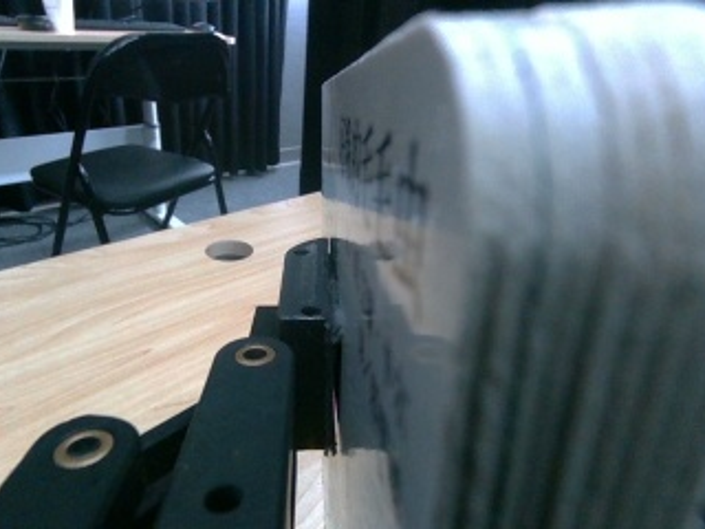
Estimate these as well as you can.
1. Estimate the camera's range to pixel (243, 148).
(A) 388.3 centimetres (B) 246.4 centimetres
B
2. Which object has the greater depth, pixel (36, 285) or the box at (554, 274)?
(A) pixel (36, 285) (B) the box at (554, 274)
A
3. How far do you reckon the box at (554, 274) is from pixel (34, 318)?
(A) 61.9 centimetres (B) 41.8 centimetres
B
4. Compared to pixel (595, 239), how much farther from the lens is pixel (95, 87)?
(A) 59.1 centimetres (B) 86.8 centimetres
B
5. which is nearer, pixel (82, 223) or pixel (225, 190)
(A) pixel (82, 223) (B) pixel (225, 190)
A
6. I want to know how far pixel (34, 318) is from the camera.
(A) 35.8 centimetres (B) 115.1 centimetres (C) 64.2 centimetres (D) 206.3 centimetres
A
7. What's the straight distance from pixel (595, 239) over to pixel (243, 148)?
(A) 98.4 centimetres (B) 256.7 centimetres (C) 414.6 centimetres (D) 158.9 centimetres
B
